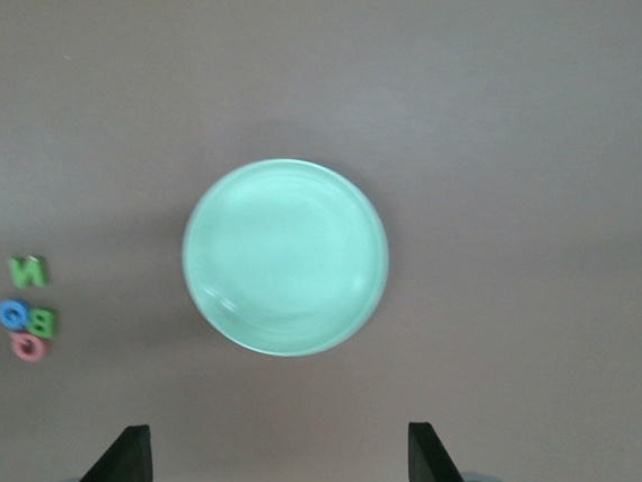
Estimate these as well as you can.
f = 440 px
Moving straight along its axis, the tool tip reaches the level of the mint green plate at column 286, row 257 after 12 inches.
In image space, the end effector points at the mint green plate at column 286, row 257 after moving up.
